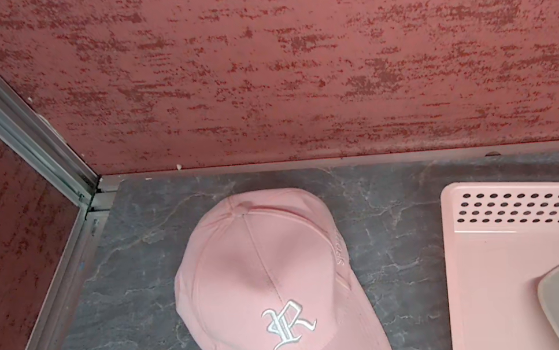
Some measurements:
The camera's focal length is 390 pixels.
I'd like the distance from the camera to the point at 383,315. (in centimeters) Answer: 40.9 cm
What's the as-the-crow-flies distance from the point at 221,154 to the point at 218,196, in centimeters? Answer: 7.0 cm
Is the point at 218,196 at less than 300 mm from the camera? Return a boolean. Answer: false
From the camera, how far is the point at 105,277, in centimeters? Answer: 52.6 cm
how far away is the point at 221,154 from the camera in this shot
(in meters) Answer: 0.604 m
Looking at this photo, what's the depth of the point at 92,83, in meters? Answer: 0.526 m
